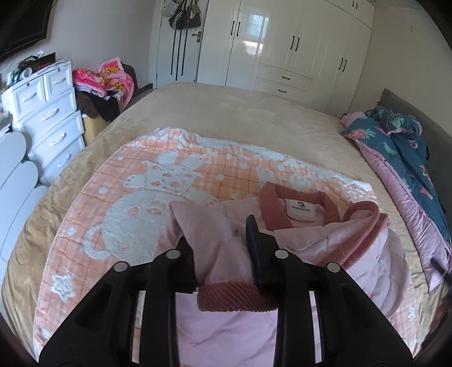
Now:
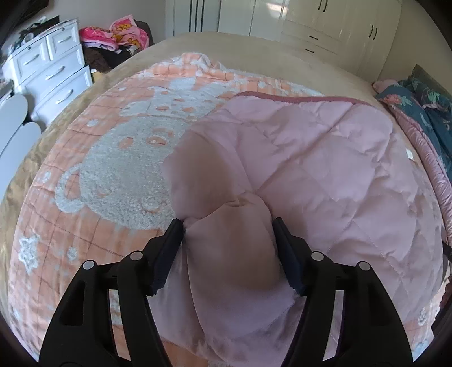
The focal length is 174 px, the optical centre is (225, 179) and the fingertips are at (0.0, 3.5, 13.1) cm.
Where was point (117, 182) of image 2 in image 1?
[133, 240]
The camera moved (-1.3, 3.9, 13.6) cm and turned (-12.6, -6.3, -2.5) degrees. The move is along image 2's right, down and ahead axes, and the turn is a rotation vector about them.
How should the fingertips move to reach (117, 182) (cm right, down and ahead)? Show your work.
Match in image 1: (133, 240)
Lens distortion: too large to triangulate
Depth ≈ 19.1 cm
Right of the camera ≈ -13.7 cm
Down from the camera ≈ 0.3 cm
Offset = (right, down, depth) − fingertips = (-13.7, 0.3, 19.1) − (0.0, 3.5, 13.1) = (-13.7, -3.2, 6.0) cm
Between the fingers? no
